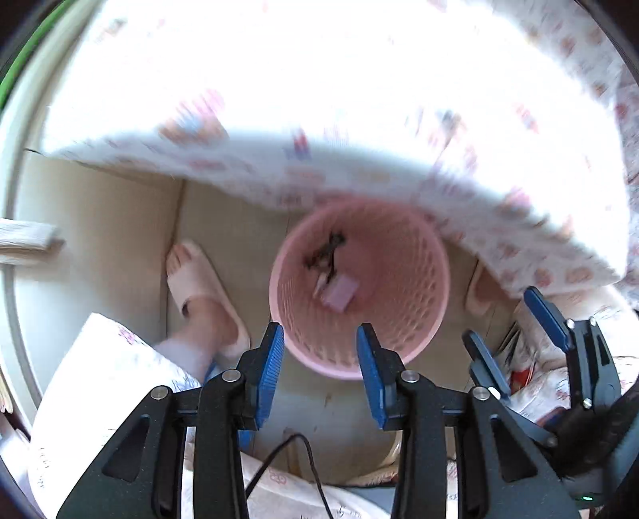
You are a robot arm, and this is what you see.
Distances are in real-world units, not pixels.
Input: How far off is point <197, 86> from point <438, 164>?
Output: around 10.1 centimetres
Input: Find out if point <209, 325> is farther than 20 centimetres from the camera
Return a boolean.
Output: true
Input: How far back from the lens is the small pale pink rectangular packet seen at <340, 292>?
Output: around 48.6 centimetres
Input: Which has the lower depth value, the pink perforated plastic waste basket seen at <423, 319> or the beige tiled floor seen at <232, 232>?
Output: the pink perforated plastic waste basket
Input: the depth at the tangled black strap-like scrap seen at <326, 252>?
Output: around 49.3 centimetres
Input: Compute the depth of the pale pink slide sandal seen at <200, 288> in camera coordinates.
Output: around 42.9 centimetres
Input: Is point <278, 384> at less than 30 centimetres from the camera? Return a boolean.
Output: false
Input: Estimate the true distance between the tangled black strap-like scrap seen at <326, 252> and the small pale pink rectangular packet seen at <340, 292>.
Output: around 8.5 centimetres
